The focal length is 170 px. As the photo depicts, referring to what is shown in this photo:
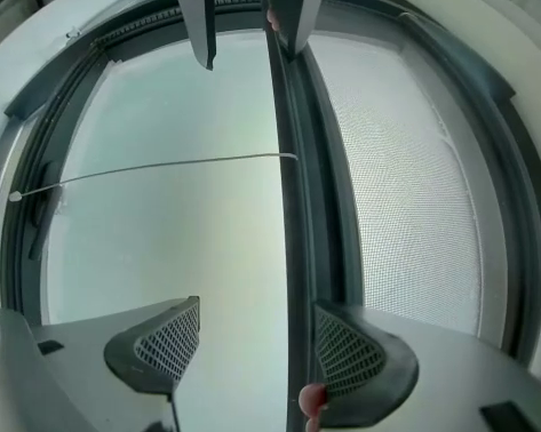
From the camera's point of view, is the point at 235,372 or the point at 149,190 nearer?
the point at 235,372

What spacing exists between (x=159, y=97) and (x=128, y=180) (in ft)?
0.509

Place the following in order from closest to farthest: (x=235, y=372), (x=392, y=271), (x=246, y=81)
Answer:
(x=235, y=372), (x=392, y=271), (x=246, y=81)

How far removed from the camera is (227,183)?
19.4 centimetres

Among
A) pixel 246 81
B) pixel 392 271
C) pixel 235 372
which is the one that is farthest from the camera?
pixel 246 81

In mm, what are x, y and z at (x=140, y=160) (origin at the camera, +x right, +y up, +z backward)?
(-179, 78, -195)

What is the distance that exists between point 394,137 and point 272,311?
0.291 m

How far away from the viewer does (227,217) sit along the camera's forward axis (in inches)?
7.28

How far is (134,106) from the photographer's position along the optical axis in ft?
0.711

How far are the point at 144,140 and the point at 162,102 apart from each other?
7.8cm

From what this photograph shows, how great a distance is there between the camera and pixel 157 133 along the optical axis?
20.5 centimetres

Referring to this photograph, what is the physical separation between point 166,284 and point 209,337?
0.249 feet

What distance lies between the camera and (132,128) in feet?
0.678

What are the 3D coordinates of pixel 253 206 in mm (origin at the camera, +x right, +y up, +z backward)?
(-19, 11, -189)

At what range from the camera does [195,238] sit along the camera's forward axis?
178mm

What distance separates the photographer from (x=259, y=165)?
200 mm

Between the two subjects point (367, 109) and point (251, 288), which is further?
point (367, 109)

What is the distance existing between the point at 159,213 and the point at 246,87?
224 mm

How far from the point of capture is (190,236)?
0.179 meters

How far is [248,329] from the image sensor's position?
6.25 inches

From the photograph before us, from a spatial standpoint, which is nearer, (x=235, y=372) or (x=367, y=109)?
(x=235, y=372)

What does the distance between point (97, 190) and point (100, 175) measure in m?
0.025

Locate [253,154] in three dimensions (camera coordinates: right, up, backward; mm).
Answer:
(-20, 75, -202)
